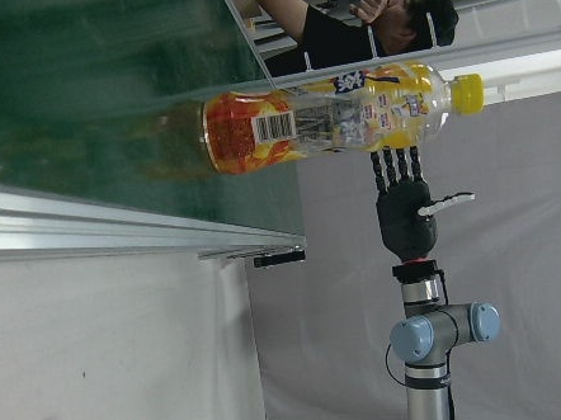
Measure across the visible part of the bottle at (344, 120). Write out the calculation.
True size ~ 6.0 cm
Endpoints: (337, 77), (349, 148)
Apparent size = sqrt((349 - 337)**2 + (148 - 77)**2) = 72 px
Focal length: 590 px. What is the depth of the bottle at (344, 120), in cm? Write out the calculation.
Depth = focal length * true size / apparent size = 590 * 6.0 / 72 = 49.2 cm
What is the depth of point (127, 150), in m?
0.296
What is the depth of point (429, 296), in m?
1.143
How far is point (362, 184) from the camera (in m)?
1.517
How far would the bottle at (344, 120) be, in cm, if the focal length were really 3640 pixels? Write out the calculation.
Depth = focal length * true size / apparent size = 3640 * 6.0 / 72 = 303.3 cm
